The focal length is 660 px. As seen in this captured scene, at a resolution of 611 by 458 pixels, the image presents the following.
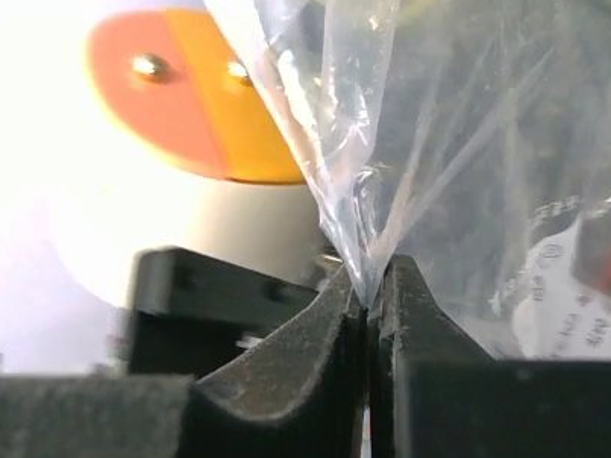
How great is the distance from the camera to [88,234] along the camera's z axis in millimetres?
545

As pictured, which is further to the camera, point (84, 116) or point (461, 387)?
point (84, 116)

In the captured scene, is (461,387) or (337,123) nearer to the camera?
(461,387)

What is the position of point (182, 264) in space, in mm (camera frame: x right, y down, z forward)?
(-39, 11, 228)

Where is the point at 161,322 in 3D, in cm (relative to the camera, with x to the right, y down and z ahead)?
(-4.6, 3.0, 22.9)

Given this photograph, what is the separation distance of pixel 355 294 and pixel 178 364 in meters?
0.123

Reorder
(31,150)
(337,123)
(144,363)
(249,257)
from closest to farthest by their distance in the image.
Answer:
(337,123) < (144,363) < (249,257) < (31,150)

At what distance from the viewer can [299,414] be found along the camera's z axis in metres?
0.066

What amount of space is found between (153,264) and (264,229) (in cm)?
29.4

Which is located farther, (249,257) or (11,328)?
(11,328)

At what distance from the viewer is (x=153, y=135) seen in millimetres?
477

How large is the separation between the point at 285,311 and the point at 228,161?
0.250m

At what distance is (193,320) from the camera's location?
0.752ft

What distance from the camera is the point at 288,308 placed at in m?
0.247

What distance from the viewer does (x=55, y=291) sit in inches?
29.61

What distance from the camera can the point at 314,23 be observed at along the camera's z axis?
0.166 metres

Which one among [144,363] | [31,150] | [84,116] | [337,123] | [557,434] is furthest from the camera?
[31,150]

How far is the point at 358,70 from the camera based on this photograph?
0.556ft

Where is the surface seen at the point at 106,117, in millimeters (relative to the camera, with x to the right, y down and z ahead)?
(-136, -79, 482)

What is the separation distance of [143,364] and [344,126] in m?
0.110

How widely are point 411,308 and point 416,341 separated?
1.6cm

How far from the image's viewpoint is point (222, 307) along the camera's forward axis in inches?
9.13

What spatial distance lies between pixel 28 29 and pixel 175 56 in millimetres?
212
